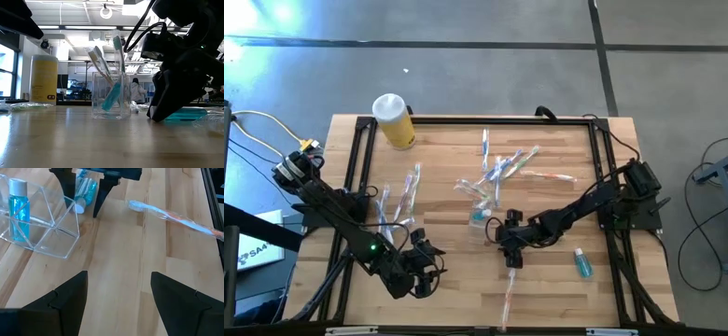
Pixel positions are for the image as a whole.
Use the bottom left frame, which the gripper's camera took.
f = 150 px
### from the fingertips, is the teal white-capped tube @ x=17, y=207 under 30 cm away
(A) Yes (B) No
A

